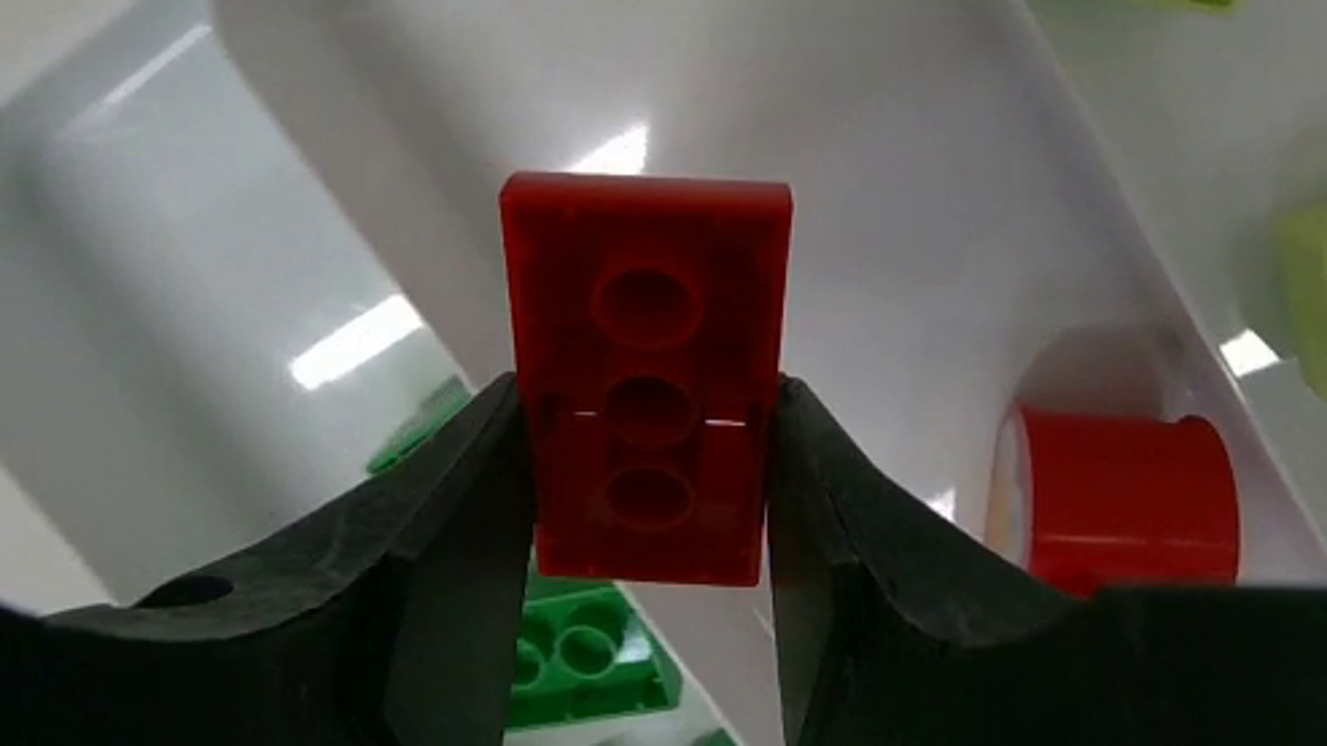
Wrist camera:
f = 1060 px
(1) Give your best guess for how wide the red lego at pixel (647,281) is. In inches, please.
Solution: 1.3
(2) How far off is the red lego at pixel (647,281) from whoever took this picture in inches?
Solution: 4.9
